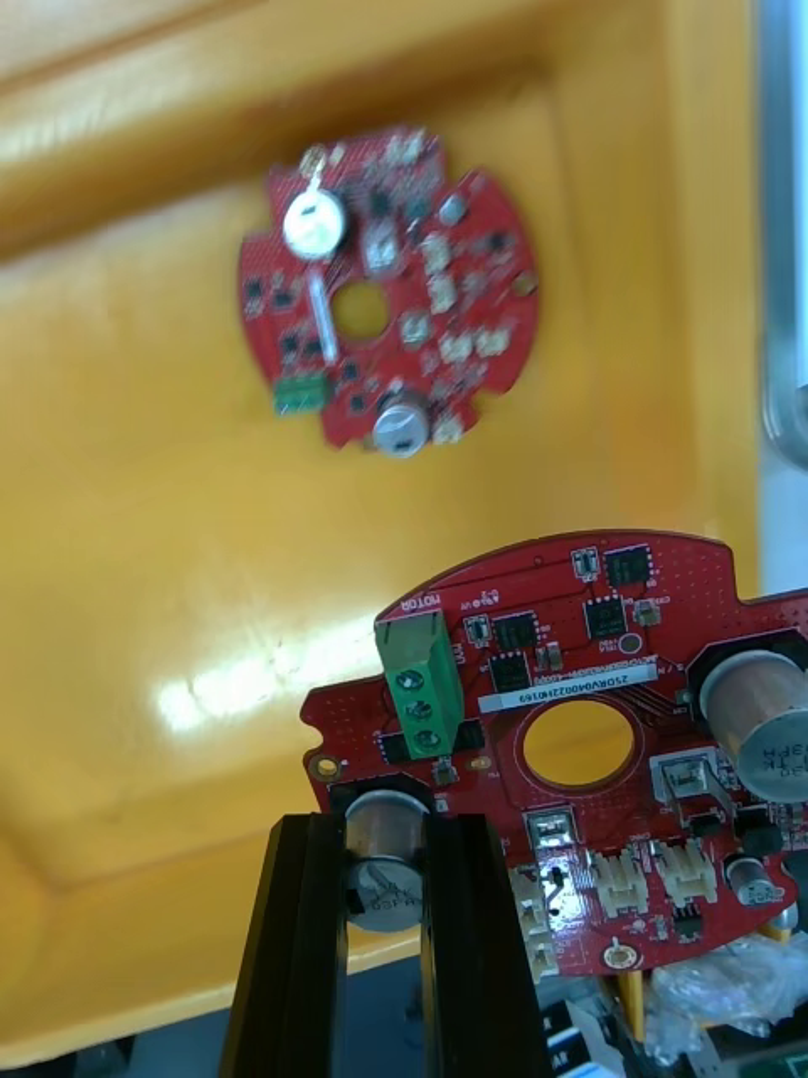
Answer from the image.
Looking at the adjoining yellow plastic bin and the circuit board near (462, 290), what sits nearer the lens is the circuit board.
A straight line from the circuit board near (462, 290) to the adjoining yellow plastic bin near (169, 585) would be 15.0 centimeters long.
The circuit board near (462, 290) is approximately 9.0 centimeters in width.
